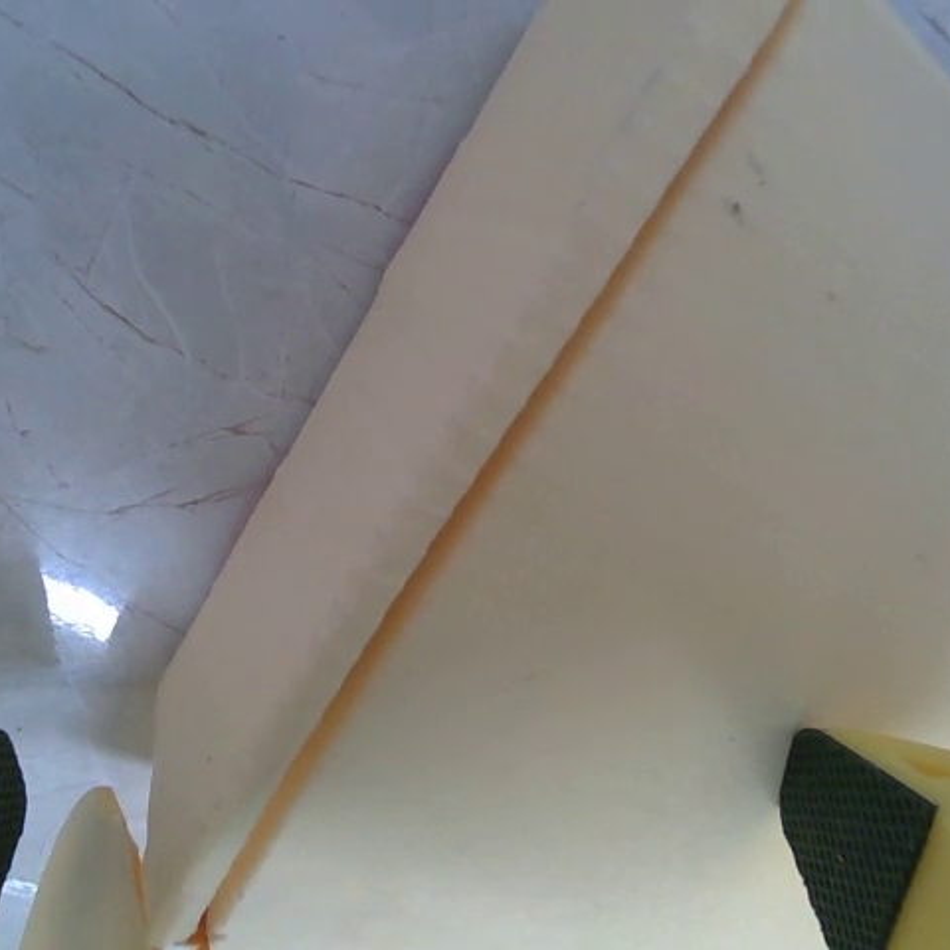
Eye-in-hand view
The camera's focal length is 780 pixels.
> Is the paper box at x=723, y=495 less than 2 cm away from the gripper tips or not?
No
